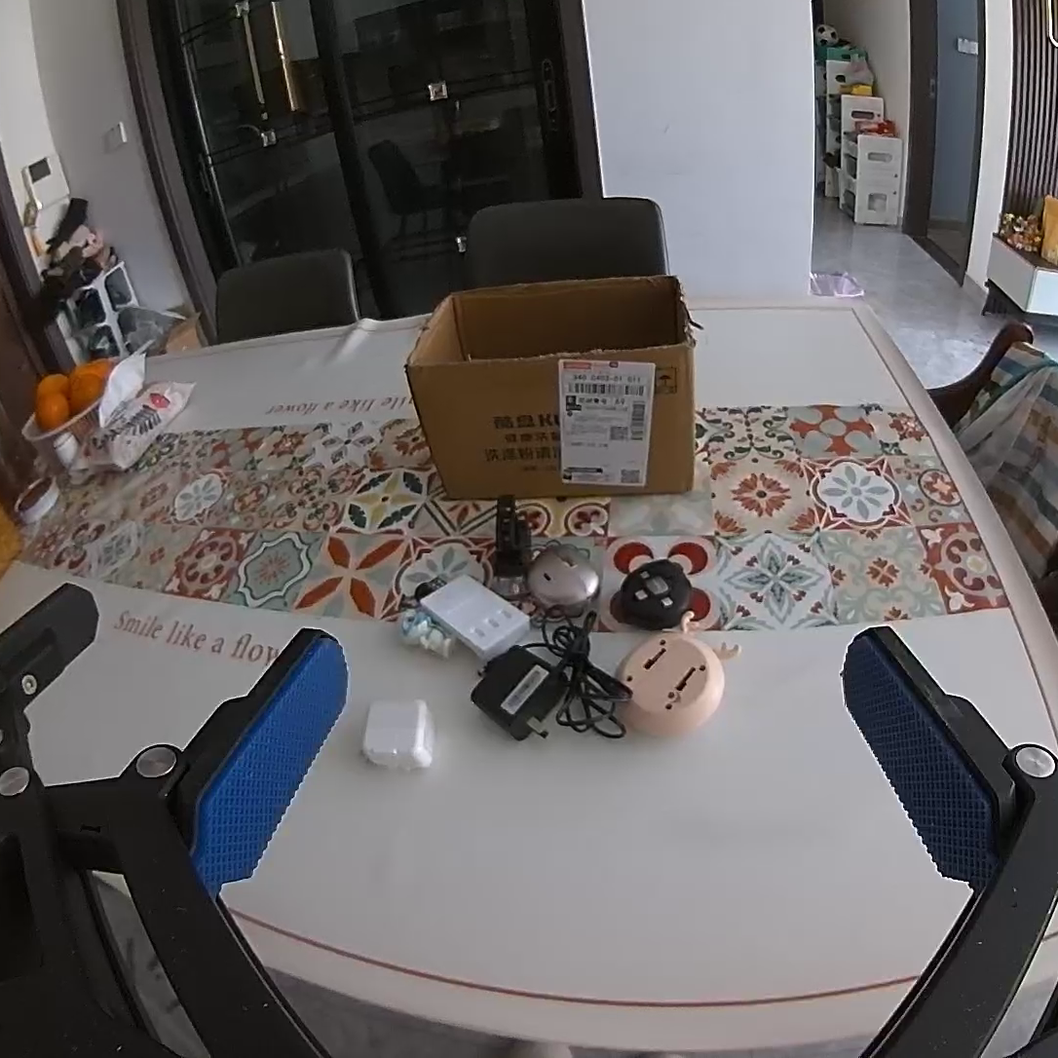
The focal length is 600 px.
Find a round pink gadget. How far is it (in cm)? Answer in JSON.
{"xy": [674, 684], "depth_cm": 35.3}
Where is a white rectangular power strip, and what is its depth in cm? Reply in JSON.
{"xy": [479, 618], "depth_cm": 42.8}
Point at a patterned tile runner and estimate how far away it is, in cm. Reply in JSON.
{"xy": [781, 494], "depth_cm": 52.5}
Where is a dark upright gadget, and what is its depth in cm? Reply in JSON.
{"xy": [510, 538], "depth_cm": 46.8}
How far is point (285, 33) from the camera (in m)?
1.352
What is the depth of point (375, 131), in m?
1.555
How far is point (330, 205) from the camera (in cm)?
174.6
